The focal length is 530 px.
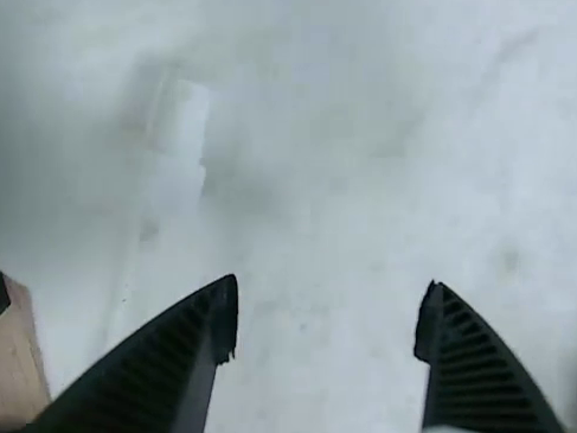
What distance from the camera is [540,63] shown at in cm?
19.3

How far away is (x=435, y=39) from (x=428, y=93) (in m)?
0.019

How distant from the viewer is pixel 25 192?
0.184 metres

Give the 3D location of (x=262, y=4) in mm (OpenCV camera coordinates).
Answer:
(-9, -74, 186)

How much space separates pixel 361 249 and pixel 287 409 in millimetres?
65

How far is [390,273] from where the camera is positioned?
0.194 m

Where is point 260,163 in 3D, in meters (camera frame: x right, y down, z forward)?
(-0.010, -0.019, 0.188)

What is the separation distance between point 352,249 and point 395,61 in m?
0.069

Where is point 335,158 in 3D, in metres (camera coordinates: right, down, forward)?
(0.017, -0.021, 0.190)

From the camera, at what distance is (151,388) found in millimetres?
95

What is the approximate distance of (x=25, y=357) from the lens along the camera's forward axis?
0.626ft

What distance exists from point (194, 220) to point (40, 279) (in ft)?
0.189

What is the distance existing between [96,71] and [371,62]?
96 mm

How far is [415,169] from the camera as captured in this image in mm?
192

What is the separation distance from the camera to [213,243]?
189mm

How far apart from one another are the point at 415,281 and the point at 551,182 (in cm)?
6.1

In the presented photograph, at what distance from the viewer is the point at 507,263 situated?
0.196 metres

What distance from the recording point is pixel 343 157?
0.190 metres
